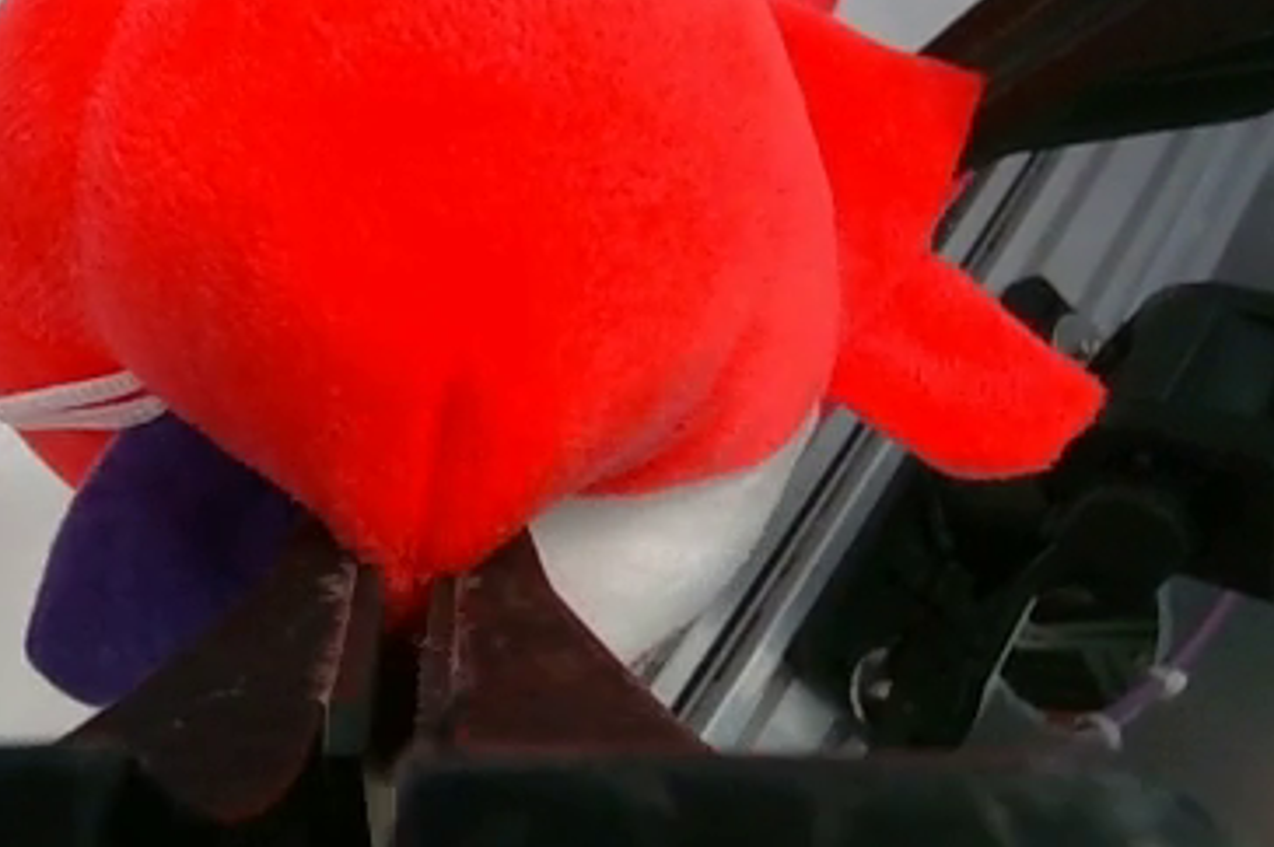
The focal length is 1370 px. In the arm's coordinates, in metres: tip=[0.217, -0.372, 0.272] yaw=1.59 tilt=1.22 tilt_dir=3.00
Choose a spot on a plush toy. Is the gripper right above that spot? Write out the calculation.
Plush toy: at (404, 183)
Spot straight below the gripper: (424, 494)
Offset right in the picture ≈ -0.018 m
Offset up in the picture ≈ 0.017 m
Picture right, in the arm's axes = (cos(yaw), sin(yaw)) = (cos(1.59), sin(1.59)) = (-0.019, 1.000)
Picture up, in the arm's axes = (-sin(yaw), cos(yaw)) = (-1.000, -0.019)
Move = offset right × picture right + offset up × picture up = -0.018 × (-0.019, 1.000) + 0.017 × (-1.000, -0.019) = (-0.017, -0.018) m
Target = tip + move = (0.217, -0.372) + (-0.017, -0.018) = (0.200, -0.390) m
Distance to move = √((-0.017)² + (-0.018)²) = 0.025 m
Lined up (within 0.02 m)? 0.025 ≥ 0.02, so no
